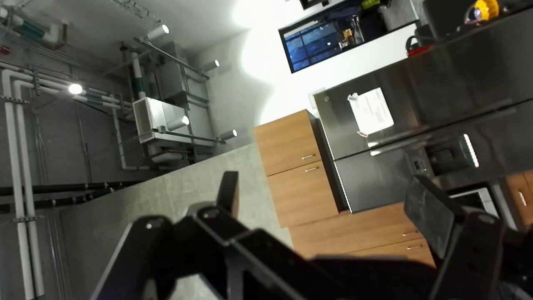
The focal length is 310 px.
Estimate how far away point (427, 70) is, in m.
1.746
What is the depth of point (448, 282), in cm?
7.5
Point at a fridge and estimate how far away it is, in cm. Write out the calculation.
Pixel: (430, 118)
Endpoints: (423, 52), (463, 186)
Span in pixels = sqrt((463 - 423)**2 + (186 - 52)**2) = 140 px
Physical span ~ 78.6 cm
Distance = focal length * physical span / span in pixels = 310 * 78.6 / 140 = 174.0 cm
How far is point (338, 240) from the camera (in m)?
2.078
